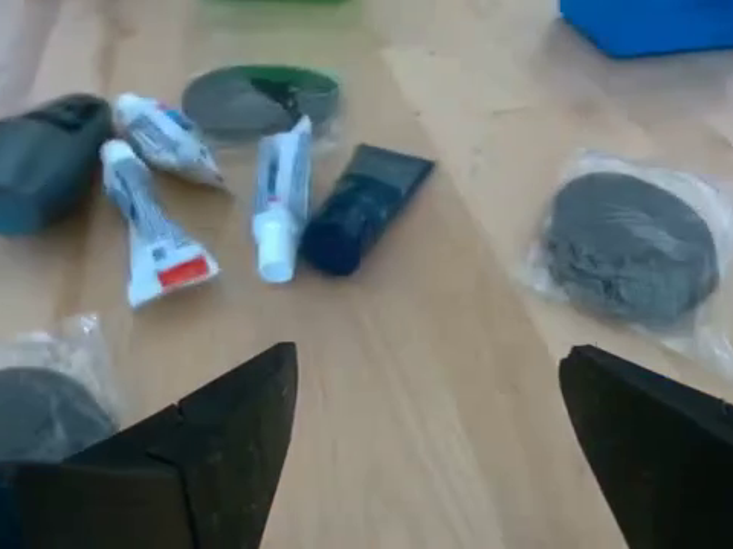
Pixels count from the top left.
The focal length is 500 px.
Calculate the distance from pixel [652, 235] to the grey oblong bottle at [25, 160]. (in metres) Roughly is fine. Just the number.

0.28

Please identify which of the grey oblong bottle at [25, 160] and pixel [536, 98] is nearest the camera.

grey oblong bottle at [25, 160]

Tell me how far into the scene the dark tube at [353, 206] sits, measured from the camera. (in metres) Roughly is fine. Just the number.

0.22

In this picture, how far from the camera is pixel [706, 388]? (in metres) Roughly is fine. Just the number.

0.19

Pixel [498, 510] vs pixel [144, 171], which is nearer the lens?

pixel [498, 510]

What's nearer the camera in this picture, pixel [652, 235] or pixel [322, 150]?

pixel [652, 235]

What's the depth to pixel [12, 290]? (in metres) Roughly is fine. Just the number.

0.21

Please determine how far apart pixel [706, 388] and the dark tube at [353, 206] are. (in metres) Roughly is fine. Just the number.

0.16

